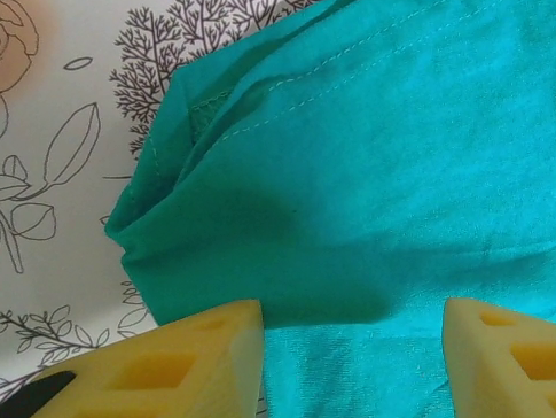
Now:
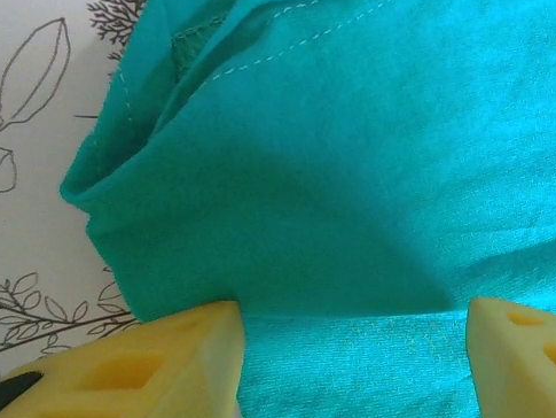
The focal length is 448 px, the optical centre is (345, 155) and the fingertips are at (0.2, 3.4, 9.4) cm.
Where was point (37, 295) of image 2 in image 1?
[68, 324]
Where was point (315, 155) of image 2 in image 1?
[307, 197]
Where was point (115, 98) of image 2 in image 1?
[146, 157]
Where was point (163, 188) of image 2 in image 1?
[185, 225]
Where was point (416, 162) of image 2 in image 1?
[388, 200]
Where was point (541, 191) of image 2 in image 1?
[492, 220]
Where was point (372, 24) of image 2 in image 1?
[346, 92]
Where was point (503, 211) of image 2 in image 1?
[462, 238]
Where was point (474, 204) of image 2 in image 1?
[438, 233]
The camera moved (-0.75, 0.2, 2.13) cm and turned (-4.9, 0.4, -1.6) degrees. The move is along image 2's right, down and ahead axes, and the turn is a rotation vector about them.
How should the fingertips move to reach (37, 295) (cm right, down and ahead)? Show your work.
In image 1: (68, 324)
Lens distortion: small
Corrected for the turn = (68, 324) rotated by (4.9, -0.4, 1.6) degrees = (67, 275)
Shift in x = 67 - 37 = 30 px
Pixels from centre = 67 - 345 = -278 px
Depth = (focal length * move right - pixels from centre * move ahead) / shift = (448 * (-0.75) - (-278) * 2.13) / 30 = (-336 - (-592.14)) / 30 = 256.14 / 30 = 8.5 cm
Right of the camera = (x - centre x) * depth / focal length = (37 - 345) * 8.5 / 448 = -5.8 cm
Down from the camera = (y - centre y) * depth / focal length = (295 - 155) * 8.5 / 448 = 2.7 cm
From the fingertips = (right, down, depth) - fingertips = (-5.8, 2.7, 8.5) - (0.2, 3.4, 9.4) = (-6.0, -0.7, -0.9) cm
Is that point where the fingertips would close? no
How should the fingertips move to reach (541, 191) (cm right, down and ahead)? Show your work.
In image 1: (492, 220)
Lens distortion: small
Corrected for the turn = (492, 220) rotated by (4.9, -0.4, 1.6) degrees = (486, 185)
Shift in x = 486 - 541 = -55 px
Pixels from centre = 486 - 345 = 141 px
Depth = (focal length * move right - pixels from centre * move ahead) / shift = (448 * (-0.75) - 141 * 2.13) / (-55) = (-336 - 300.33) / (-55) = -636.33 / (-55) = 11.6 cm
Right of the camera = (x - centre x) * depth / focal length = (541 - 345) * 11.6 / 448 = 5.1 cm
Down from the camera = (y - centre y) * depth / focal length = (191 - 155) * 11.6 / 448 = 0.9 cm
From the fingertips = (right, down, depth) - fingertips = (5.1, 0.9, 11.6) - (0.2, 3.4, 9.4) = (4.9, -2.5, 2.2) cm
Is that point where the fingertips would close? no
